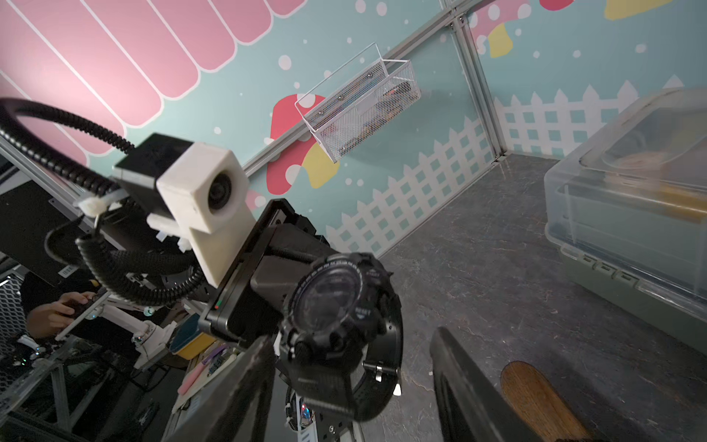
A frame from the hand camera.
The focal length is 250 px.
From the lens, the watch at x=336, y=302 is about 4 inches away.
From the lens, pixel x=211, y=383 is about 30 inches away.
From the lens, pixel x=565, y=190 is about 12 inches away.
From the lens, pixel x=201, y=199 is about 4 inches away.
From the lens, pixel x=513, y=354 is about 15 inches away.
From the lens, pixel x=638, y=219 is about 10 inches away.
